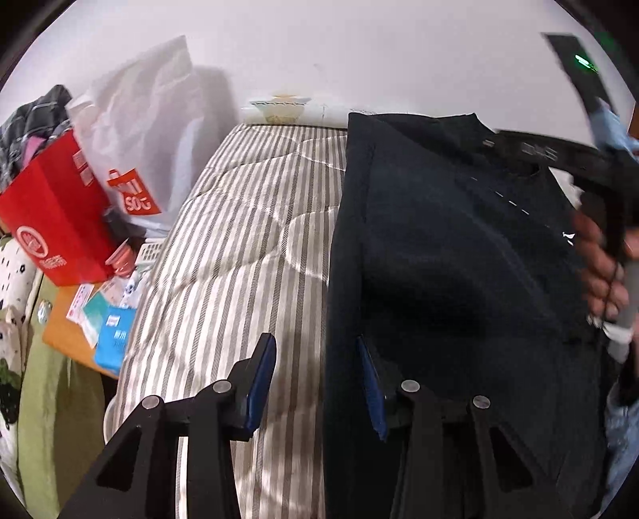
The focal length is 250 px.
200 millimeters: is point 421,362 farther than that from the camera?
no
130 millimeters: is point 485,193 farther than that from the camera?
yes
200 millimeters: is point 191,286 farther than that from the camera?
no
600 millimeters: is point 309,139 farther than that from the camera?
no
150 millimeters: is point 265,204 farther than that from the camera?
yes
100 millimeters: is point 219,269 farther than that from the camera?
yes
